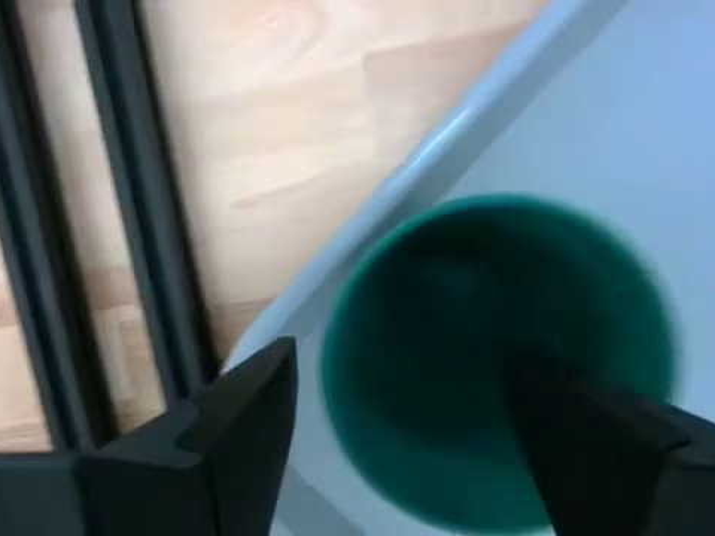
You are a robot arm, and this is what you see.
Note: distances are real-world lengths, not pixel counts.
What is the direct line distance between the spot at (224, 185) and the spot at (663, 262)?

Just about 7.6 inches.

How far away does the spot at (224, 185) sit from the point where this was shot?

8.5 inches or so.

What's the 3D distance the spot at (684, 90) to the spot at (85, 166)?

Estimated: 10.3 inches.

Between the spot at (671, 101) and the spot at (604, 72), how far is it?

I get 1.2 inches.

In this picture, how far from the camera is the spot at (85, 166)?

Somewhere near 8.6 inches.

